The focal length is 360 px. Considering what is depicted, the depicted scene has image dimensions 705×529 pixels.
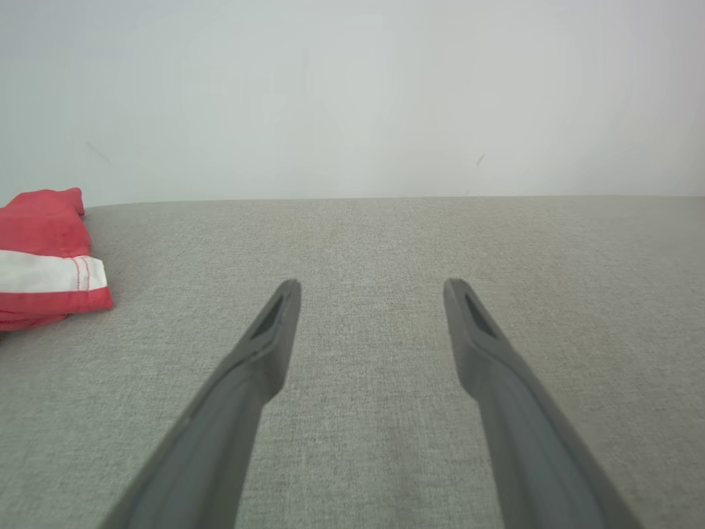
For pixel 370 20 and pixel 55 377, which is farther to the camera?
pixel 370 20

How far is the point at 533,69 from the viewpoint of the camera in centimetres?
50.9

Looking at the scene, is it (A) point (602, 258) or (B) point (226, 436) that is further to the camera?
(A) point (602, 258)

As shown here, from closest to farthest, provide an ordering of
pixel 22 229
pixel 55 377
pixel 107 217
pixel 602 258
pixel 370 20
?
pixel 55 377
pixel 22 229
pixel 602 258
pixel 107 217
pixel 370 20

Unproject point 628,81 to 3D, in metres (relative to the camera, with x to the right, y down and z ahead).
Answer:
(0.422, -0.282, 0.519)

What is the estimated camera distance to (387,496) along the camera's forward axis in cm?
14.5

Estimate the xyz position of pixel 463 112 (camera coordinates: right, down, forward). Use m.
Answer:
(0.167, -0.229, 0.535)

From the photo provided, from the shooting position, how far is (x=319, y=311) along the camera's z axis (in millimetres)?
234

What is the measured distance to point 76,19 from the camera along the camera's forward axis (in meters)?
0.46

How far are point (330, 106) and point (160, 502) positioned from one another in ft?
1.78

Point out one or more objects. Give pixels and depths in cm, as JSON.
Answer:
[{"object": "pale wall", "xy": [369, 87], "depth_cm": 51.5}]

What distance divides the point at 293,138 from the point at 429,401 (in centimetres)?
46.7

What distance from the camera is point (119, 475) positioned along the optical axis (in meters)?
0.15

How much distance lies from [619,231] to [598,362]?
0.20 metres

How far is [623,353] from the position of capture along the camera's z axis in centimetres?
20.0

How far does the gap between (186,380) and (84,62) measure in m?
0.52

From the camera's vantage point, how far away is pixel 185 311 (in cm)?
23.7

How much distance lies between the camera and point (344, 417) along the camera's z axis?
0.17 metres
